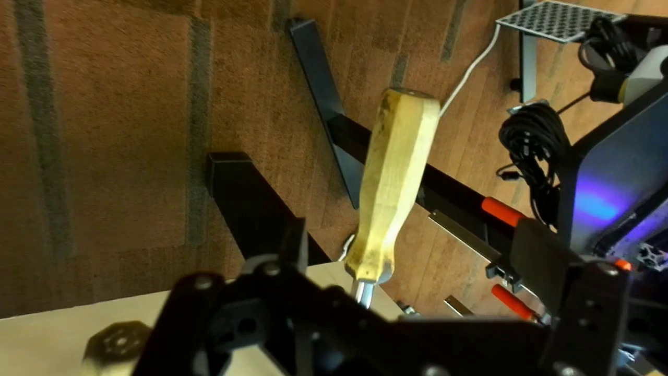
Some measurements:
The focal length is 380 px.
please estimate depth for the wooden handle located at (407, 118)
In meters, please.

around 0.204 m

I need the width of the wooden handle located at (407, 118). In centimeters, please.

around 3.3 cm

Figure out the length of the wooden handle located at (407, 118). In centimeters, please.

around 12.2 cm

